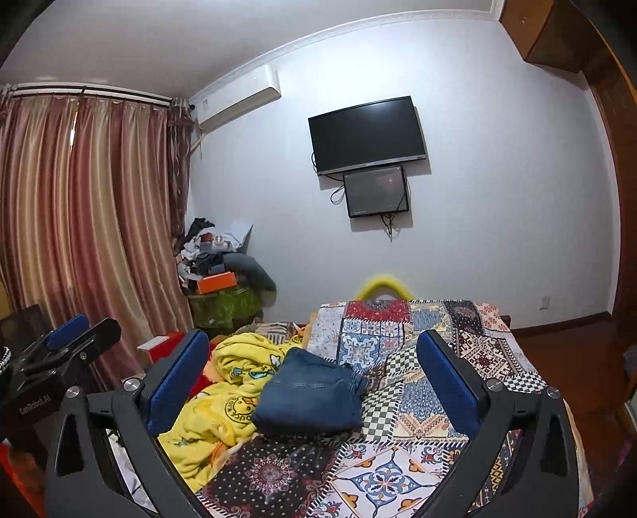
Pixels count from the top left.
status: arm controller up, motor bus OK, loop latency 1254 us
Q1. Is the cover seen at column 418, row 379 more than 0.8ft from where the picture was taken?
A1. yes

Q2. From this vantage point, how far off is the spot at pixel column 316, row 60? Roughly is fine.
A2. Looks like 5ft.

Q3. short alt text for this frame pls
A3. A gripper's view of a cluttered bedroom with a patchwork-patterned bed, drawn curtains and a wall-mounted screen.

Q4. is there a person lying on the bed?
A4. No, nobody there

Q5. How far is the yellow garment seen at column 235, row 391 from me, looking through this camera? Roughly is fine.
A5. The depth is 2ft.

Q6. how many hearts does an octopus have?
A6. Three

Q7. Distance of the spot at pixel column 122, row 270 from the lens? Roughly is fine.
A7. Approximately 4ft.

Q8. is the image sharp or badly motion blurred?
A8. Mostly sharp

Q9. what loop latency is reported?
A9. 1254 us

